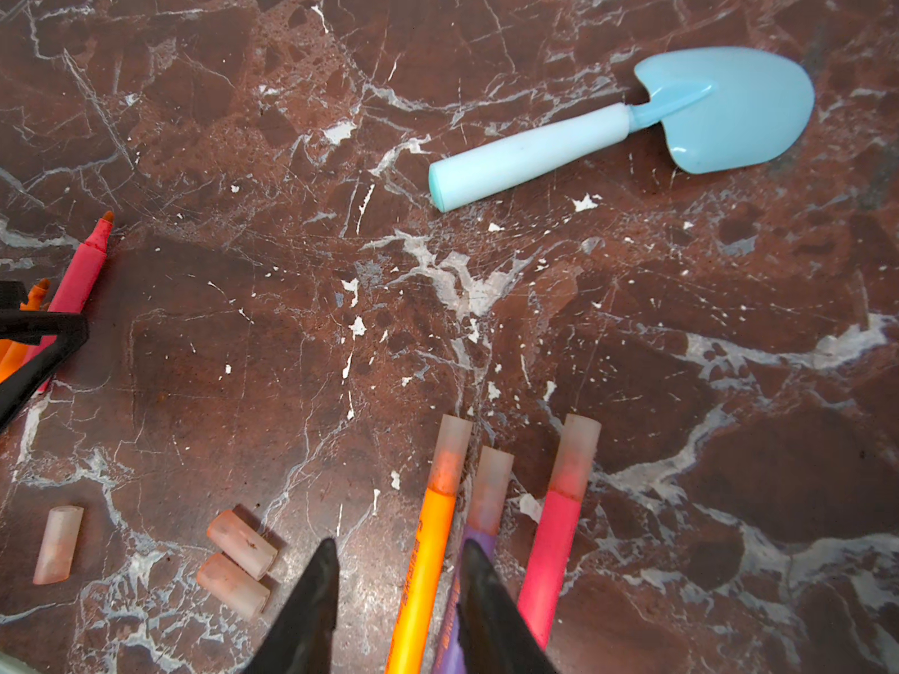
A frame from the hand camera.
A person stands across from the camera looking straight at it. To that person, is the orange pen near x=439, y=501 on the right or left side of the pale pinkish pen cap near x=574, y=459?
Right
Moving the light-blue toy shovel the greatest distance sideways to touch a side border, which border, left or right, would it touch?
Left
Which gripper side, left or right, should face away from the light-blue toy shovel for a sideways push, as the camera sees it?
Left
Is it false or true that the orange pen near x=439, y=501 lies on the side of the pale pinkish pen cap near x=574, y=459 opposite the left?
False
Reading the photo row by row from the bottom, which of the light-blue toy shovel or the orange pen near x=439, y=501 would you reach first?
The orange pen
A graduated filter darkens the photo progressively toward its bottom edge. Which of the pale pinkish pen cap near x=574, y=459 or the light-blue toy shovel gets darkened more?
The pale pinkish pen cap
